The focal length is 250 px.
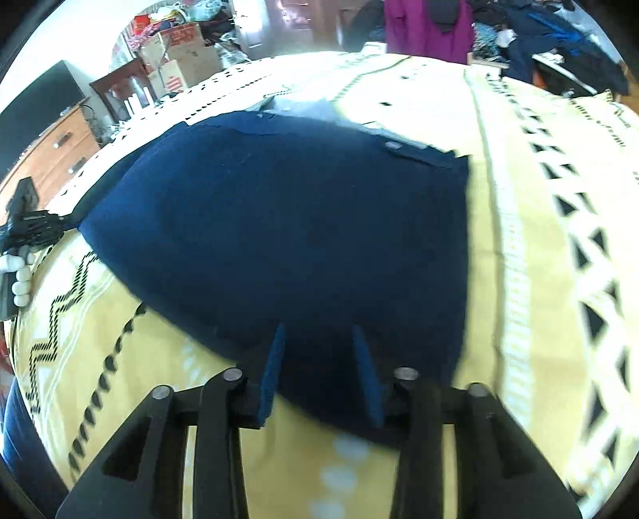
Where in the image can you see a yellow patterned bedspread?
(531, 279)

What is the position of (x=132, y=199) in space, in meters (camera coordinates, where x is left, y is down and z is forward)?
(0.169, -0.064, 0.170)

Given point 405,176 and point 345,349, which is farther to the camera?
point 405,176

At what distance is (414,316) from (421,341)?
0.015 metres

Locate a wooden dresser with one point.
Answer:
[52,147]

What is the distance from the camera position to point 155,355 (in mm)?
141

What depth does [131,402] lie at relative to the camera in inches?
4.70

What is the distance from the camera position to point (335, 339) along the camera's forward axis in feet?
0.393

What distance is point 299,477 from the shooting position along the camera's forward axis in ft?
0.305

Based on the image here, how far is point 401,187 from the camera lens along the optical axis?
17.5 centimetres

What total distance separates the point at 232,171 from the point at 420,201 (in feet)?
0.494

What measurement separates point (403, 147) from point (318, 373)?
0.212 metres

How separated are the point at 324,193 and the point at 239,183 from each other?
67 mm

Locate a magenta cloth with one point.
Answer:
(427, 24)

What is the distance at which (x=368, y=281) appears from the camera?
138 millimetres

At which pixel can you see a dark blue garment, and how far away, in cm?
(288, 223), 16.0 cm

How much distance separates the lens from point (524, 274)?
0.436 ft

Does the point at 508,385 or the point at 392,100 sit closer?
the point at 508,385

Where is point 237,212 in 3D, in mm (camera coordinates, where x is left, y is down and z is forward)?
(56, -39, 162)

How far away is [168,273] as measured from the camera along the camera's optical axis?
0.141 meters

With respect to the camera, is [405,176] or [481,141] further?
[481,141]
